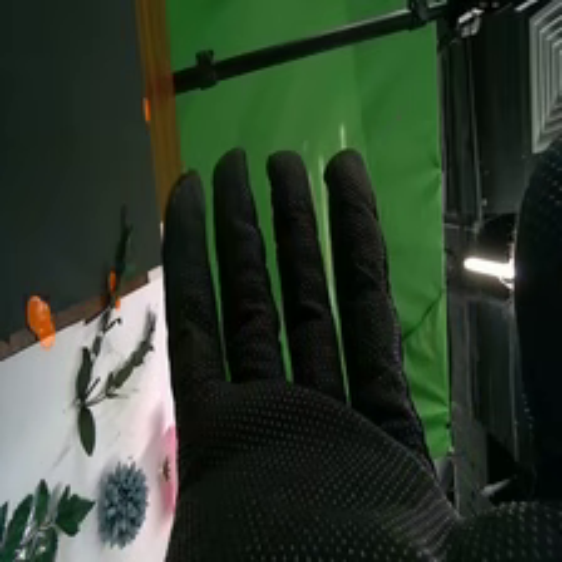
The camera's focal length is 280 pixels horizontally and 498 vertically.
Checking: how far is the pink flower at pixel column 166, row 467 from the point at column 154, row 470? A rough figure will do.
31 millimeters
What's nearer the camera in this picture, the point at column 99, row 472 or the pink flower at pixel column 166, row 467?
The point at column 99, row 472
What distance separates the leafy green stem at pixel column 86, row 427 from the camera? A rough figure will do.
218 millimeters
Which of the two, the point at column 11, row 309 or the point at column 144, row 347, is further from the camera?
The point at column 144, row 347
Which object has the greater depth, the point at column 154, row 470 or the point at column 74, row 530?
The point at column 154, row 470
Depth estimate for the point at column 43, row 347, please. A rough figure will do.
188 millimeters
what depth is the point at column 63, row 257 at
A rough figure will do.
215 millimeters
